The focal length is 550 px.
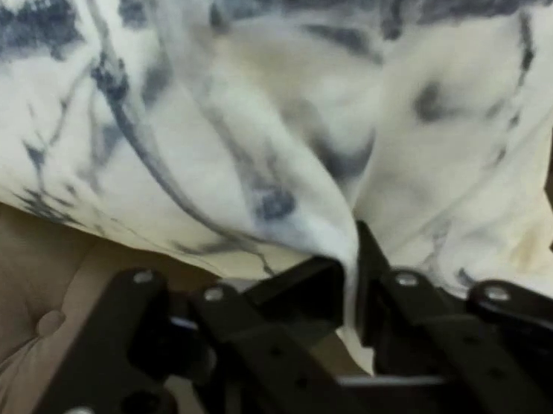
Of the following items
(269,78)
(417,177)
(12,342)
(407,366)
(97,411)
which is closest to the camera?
(97,411)

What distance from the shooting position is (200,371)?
0.100 metres

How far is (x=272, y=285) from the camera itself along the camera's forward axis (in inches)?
4.97

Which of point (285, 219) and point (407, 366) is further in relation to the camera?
point (285, 219)

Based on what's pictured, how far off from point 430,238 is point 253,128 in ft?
0.217

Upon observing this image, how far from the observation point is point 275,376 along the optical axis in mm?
94

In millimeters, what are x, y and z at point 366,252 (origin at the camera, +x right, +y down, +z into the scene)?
(24, 12, 148)

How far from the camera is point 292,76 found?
13.7 cm

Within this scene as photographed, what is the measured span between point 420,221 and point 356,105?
44 millimetres

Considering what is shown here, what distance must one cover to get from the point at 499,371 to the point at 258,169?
2.92 inches

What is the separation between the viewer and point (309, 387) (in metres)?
0.089

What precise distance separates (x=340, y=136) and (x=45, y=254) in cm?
31.8

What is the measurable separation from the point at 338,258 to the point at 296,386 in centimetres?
6.1

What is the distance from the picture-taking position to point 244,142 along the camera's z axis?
0.140 meters

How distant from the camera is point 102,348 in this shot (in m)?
0.102

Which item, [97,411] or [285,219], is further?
[285,219]

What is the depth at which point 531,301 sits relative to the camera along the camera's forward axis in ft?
0.397

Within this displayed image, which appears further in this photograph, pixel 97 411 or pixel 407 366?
pixel 407 366

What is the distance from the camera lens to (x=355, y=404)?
8.1cm

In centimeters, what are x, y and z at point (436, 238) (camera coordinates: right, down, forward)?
(4.8, 0.9, 16.7)

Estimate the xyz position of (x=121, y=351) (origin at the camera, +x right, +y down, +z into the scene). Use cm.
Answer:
(-2.9, 2.7, 10.1)

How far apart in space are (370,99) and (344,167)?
19 millimetres

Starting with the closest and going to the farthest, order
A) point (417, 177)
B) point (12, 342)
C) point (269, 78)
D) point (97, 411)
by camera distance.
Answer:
point (97, 411) → point (269, 78) → point (417, 177) → point (12, 342)
